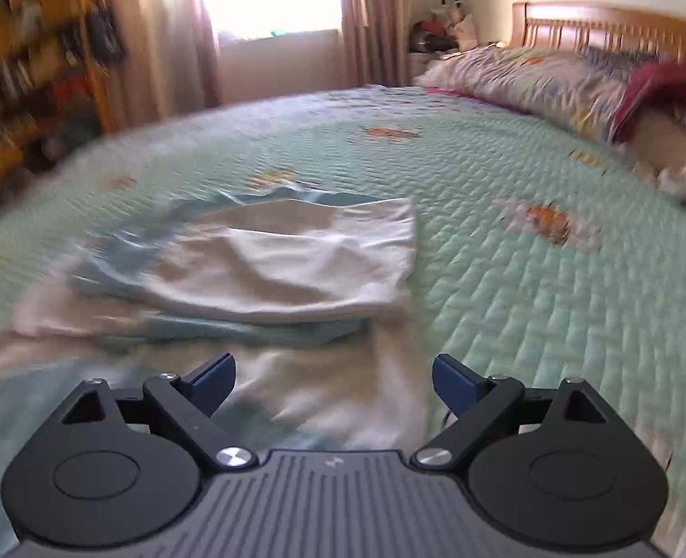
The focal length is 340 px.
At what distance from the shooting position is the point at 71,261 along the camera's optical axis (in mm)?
350

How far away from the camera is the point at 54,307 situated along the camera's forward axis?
27.4 cm

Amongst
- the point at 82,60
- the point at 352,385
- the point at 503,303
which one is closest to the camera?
the point at 352,385

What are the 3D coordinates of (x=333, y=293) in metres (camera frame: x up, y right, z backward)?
(-0.011, -0.007, -0.247)

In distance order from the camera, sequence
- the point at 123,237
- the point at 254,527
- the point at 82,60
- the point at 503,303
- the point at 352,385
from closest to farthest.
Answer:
the point at 254,527
the point at 352,385
the point at 503,303
the point at 123,237
the point at 82,60

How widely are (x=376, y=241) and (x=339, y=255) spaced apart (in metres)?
0.044

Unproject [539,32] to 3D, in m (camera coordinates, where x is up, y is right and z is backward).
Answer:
(1.169, 0.946, -1.097)

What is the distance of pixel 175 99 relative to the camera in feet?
5.755

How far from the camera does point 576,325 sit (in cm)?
21.4

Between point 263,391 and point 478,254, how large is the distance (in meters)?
0.219

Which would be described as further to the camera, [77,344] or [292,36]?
[292,36]

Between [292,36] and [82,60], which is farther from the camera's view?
[292,36]

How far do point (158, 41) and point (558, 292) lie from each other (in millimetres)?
2348

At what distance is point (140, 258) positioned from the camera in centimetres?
31.8

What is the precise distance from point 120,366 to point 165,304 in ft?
0.211

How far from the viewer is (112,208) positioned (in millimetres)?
492

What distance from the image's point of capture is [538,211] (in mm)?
358

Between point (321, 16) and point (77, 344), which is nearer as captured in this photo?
point (77, 344)

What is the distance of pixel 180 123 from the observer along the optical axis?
1.158 meters

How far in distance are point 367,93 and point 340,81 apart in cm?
98.6

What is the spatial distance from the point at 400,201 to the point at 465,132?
1.360ft

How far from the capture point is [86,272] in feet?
1.045

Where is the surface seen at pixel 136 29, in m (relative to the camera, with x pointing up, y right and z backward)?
(1.555, -1.272, -1.393)
